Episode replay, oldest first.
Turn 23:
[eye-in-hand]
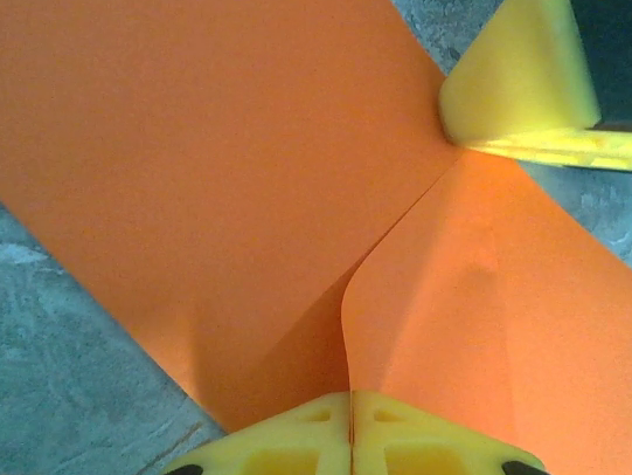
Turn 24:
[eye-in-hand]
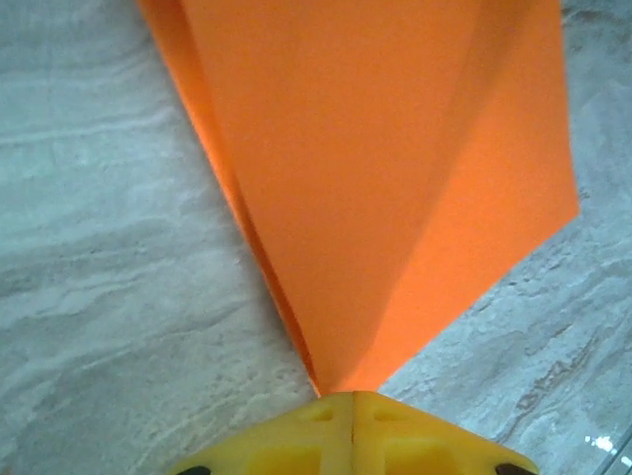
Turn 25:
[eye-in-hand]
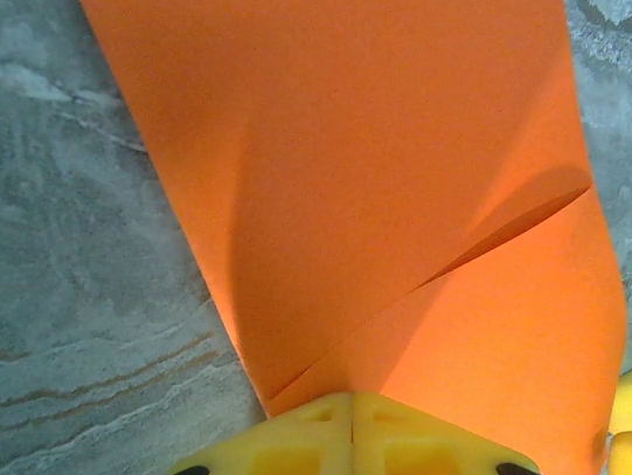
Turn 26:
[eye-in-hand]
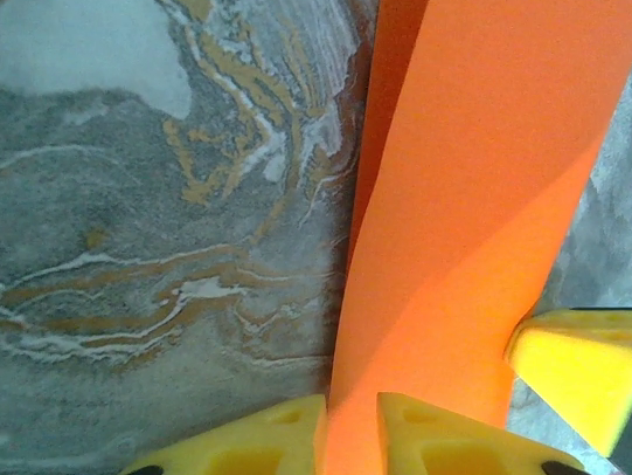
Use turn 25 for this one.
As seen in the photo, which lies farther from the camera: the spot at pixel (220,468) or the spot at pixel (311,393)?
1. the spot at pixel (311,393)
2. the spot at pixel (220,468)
1
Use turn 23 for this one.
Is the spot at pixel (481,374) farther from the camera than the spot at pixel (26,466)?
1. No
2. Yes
2
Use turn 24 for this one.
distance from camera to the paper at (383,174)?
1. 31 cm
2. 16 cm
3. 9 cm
3
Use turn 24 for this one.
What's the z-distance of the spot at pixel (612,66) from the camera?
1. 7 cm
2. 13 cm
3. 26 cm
2
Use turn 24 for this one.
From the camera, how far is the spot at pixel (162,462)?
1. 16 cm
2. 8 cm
2
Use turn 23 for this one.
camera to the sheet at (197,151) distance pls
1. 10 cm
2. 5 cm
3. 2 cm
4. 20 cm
1
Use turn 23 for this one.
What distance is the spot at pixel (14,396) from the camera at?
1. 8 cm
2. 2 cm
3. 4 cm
1
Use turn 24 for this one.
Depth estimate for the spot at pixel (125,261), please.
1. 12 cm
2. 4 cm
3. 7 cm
3
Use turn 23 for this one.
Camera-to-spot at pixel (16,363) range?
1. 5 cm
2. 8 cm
2
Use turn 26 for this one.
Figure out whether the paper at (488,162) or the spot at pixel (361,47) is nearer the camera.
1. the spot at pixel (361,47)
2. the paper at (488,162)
1
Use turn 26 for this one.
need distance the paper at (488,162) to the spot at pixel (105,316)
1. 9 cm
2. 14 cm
1
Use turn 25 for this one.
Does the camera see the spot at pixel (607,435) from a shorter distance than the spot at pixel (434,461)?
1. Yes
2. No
2
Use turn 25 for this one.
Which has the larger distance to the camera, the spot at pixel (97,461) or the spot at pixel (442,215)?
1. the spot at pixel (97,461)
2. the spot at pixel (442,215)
2
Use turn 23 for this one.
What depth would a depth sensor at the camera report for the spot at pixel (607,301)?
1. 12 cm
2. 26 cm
1
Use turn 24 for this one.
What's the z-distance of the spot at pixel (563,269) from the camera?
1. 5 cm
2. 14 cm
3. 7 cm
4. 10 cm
2
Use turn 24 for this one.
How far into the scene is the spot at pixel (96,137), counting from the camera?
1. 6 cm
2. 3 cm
1
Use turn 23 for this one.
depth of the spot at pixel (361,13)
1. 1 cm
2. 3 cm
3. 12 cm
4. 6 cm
3
